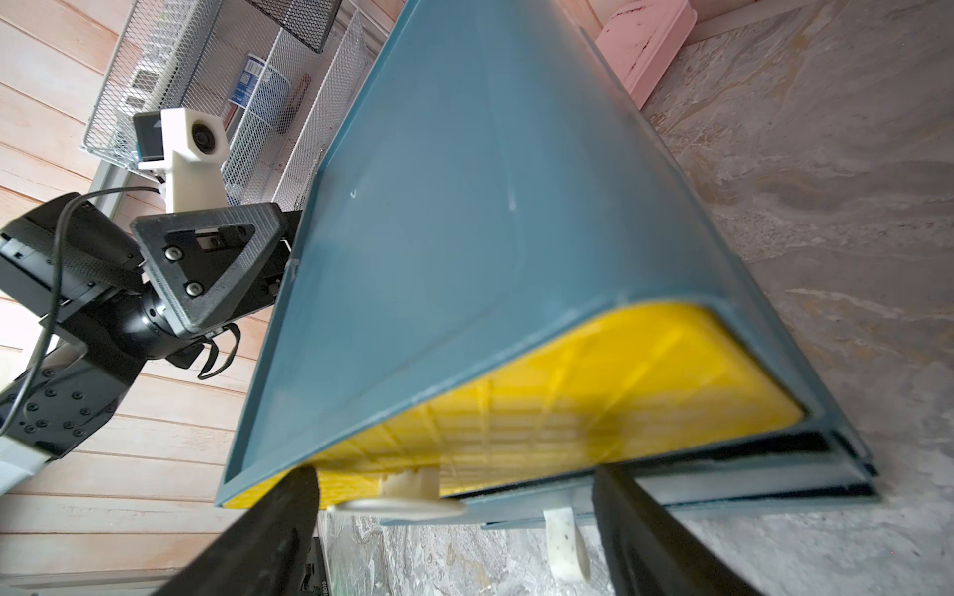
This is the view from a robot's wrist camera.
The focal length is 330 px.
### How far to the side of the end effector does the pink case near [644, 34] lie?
Right: 17.2 cm.

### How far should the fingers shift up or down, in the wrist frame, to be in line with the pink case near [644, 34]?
Up: 15.2 cm.

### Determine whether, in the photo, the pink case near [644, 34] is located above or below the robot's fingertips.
Above.

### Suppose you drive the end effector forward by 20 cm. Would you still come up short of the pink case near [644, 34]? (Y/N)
Y.

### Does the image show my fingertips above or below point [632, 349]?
Below.

